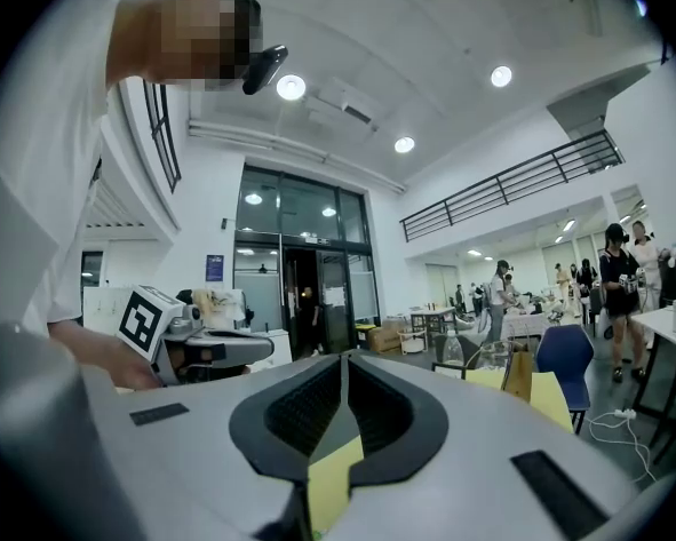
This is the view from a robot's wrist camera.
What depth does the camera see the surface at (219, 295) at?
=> about 2.29 m
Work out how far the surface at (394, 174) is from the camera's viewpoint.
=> about 4.96 m
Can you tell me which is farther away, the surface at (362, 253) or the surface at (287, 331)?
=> the surface at (362, 253)
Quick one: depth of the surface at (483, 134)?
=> about 2.96 m
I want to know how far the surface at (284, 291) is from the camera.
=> about 3.36 m
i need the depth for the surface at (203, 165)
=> about 2.63 m
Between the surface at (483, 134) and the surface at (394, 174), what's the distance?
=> about 2.86 m
